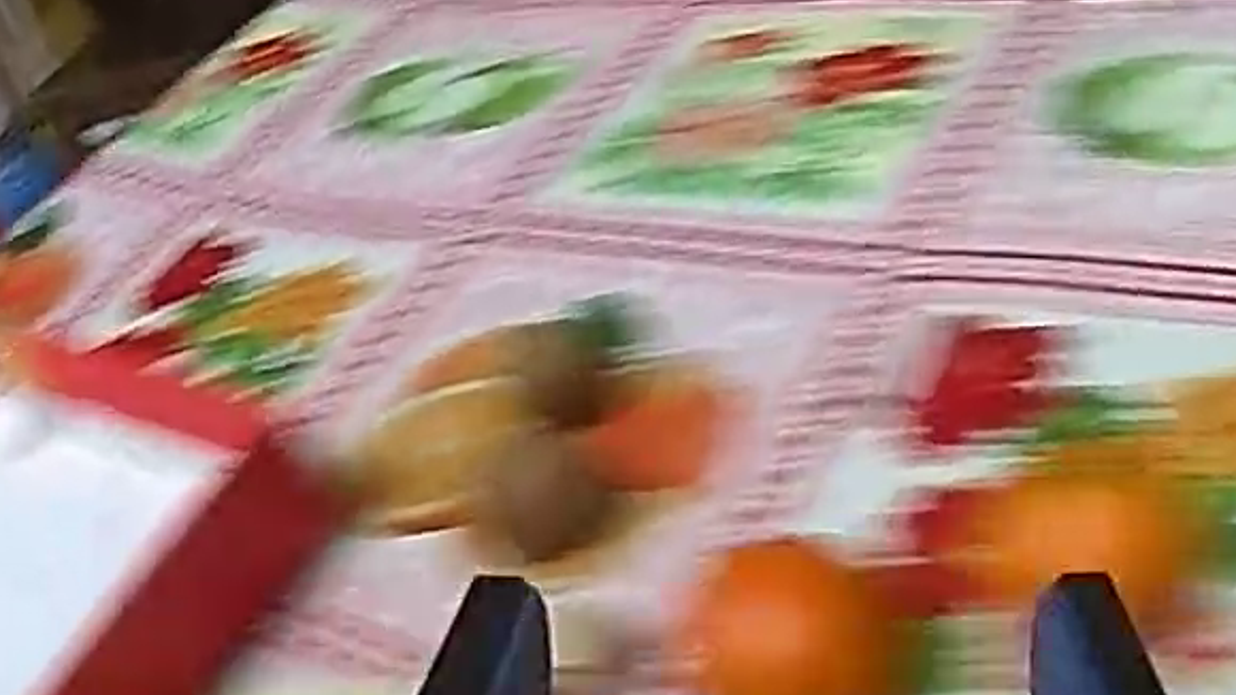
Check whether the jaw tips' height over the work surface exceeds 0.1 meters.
no
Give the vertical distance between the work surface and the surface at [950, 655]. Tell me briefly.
The surface at [950, 655] is 0.000 meters above the work surface.
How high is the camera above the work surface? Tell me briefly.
The lens's height over the work surface is 0.173 meters.
